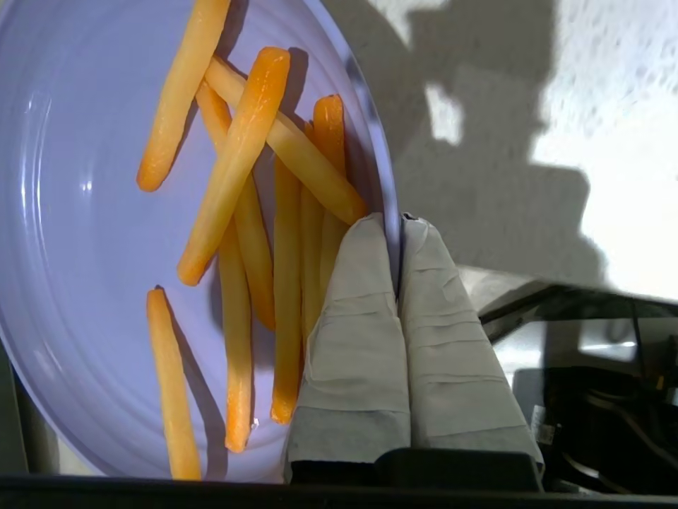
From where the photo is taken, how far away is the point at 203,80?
6.63 inches

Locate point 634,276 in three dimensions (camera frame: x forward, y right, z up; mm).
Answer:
(208, 138, -10)

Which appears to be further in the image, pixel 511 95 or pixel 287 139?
pixel 511 95

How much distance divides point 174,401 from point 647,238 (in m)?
0.218

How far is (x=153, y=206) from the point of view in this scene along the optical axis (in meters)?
0.199

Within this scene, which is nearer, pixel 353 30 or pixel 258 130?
pixel 258 130

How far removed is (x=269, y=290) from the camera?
15.9 cm

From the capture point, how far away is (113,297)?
21.0 centimetres

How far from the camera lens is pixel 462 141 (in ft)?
0.743

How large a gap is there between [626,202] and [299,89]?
0.156 metres

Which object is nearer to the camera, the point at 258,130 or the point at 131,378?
the point at 258,130

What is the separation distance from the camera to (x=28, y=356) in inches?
7.88

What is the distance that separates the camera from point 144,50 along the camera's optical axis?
0.182m

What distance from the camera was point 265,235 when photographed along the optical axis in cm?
16.1

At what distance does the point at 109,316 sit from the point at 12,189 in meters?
0.070

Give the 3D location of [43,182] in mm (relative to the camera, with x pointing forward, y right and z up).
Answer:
(208, -134, 33)

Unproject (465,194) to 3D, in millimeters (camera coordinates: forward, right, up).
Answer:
(231, 64, 31)

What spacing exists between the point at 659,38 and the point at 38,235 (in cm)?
28.5

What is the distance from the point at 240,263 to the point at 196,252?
0.017m

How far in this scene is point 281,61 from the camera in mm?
139

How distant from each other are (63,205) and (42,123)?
3.6 cm
